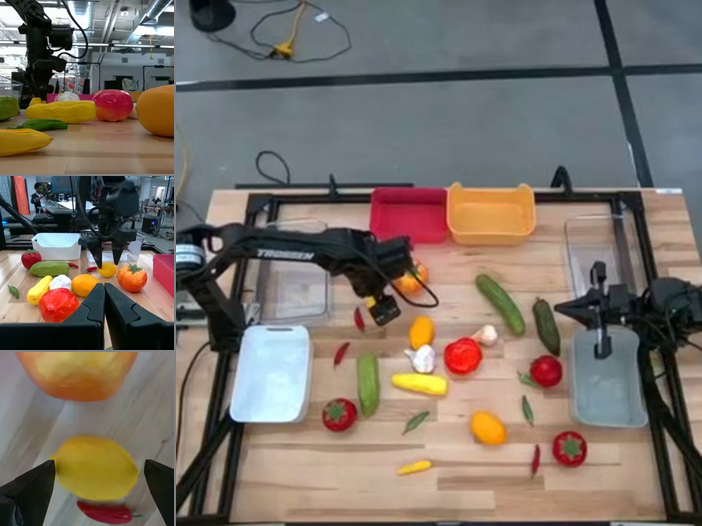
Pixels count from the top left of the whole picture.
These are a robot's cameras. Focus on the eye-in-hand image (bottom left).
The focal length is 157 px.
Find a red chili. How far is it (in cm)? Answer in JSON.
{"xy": [106, 513], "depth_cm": 15.3}
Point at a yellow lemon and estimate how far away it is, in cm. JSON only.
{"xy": [96, 467], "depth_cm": 10.7}
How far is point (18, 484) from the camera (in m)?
0.070
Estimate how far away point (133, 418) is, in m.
0.141
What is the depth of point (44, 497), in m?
0.086
